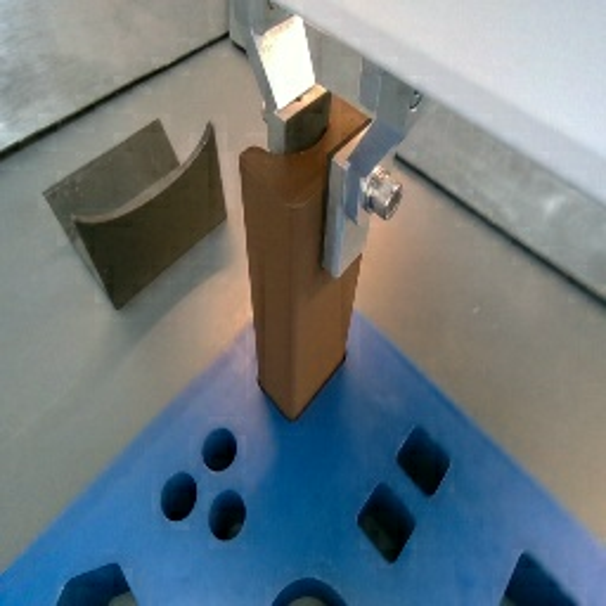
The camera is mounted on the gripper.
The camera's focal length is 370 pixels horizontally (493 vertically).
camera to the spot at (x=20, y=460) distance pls 25.2 cm.
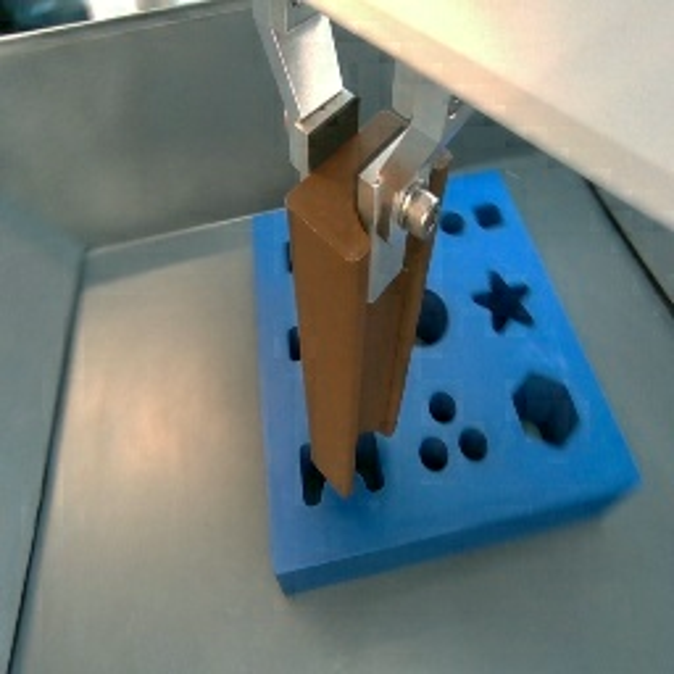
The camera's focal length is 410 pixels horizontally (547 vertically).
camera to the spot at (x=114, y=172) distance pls 39.1 cm.
